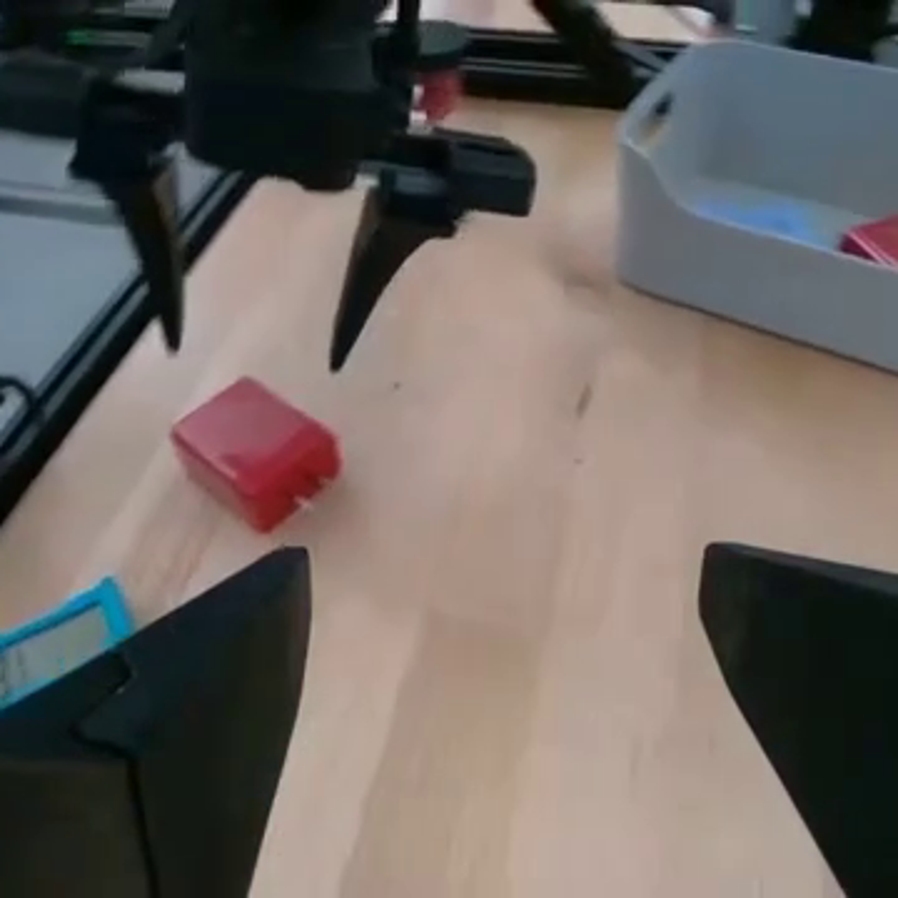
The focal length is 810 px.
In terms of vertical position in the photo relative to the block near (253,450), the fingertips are further down.
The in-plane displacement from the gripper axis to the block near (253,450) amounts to 3.4 in to the left and 2.4 in down.
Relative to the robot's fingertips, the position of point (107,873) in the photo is lower.
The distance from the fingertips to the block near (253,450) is 9.4 in.
